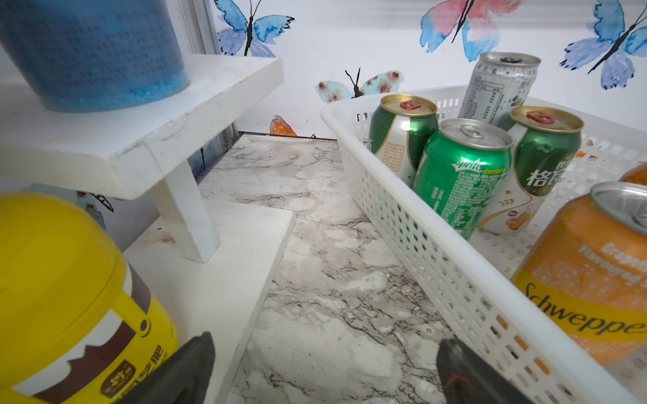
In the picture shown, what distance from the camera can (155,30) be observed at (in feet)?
0.360

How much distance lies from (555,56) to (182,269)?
0.562 metres

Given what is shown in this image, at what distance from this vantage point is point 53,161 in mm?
85

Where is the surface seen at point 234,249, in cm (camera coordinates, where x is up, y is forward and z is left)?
(-4.4, 23.9, 8.8)

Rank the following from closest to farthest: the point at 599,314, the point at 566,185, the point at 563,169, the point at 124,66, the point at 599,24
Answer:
the point at 124,66 < the point at 599,314 < the point at 563,169 < the point at 566,185 < the point at 599,24

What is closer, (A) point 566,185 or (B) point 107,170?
(B) point 107,170

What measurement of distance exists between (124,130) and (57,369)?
0.309ft

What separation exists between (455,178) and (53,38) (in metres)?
0.226

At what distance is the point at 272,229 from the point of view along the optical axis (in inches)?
10.23

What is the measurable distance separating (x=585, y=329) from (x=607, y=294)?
2.7cm

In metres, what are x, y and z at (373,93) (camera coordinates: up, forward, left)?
(0.179, 0.437, -0.088)

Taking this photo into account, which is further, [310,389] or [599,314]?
[310,389]

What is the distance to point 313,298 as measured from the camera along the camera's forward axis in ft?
0.708

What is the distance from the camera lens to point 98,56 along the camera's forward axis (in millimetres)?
97

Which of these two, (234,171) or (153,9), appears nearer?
(153,9)

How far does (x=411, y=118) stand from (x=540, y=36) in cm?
31.3

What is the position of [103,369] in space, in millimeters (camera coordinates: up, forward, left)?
(-73, 110, 102)

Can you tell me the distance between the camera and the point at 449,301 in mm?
175

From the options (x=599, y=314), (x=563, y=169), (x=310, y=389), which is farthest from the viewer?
(x=563, y=169)

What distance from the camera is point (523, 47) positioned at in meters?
0.370

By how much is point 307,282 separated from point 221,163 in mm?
258

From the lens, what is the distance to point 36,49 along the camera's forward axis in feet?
0.303

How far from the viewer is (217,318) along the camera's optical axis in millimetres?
187
